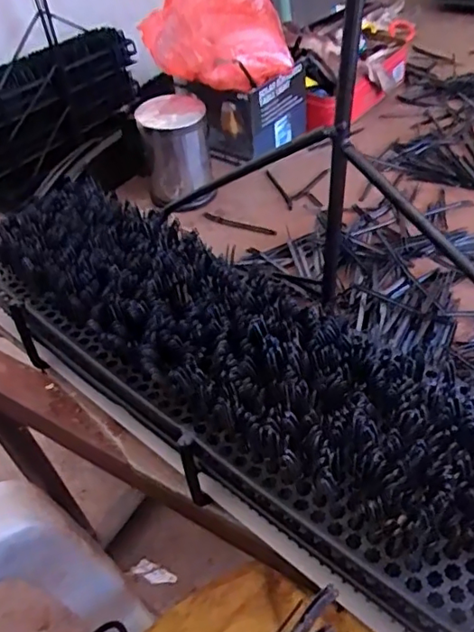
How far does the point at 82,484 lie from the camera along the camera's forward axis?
1043 millimetres

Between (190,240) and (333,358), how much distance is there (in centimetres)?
17.2

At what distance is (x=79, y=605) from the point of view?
0.423 m

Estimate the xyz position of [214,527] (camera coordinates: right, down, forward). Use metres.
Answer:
(-0.017, 0.163, 0.428)

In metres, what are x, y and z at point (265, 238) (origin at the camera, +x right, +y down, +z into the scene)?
(0.035, -0.091, 0.649)

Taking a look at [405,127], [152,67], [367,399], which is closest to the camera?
[367,399]

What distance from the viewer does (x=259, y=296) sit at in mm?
398

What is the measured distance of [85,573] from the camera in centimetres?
41.9

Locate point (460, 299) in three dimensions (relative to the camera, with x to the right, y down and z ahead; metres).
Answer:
(0.226, -0.016, 0.548)

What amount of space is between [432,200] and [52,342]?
1.556ft

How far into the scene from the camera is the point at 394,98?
2.848 ft

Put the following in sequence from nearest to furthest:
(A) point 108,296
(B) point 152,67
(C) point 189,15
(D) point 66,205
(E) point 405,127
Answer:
1. (A) point 108,296
2. (D) point 66,205
3. (C) point 189,15
4. (E) point 405,127
5. (B) point 152,67

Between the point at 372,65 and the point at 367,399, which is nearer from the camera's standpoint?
the point at 367,399

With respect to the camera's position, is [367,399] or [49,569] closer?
[367,399]

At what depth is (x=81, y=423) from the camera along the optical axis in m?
0.494

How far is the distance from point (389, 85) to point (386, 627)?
785 millimetres

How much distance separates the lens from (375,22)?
1043 mm

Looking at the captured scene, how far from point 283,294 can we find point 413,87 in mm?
658

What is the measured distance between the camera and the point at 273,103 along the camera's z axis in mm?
720

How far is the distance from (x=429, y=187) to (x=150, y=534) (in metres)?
0.727

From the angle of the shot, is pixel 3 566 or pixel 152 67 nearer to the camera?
pixel 3 566

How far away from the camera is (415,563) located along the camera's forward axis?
28.0 centimetres

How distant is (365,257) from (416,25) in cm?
72.2
